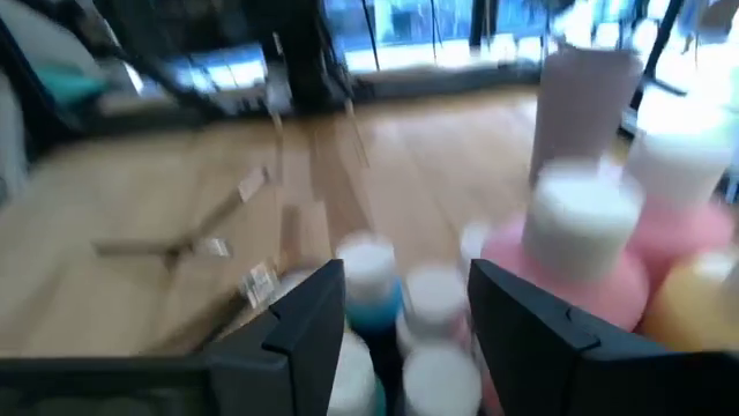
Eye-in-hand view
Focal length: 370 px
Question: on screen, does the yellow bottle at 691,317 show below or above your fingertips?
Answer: In the camera image, the yellow bottle at 691,317 is below the fingertips.

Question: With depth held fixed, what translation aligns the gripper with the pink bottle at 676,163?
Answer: Shift it 9 centimetres to the right and 3 centimetres up.

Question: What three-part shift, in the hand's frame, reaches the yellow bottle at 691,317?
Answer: It needs 8 centimetres to the right, 1 centimetre down and 1 centimetre back.

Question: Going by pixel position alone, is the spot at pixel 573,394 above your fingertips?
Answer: No.

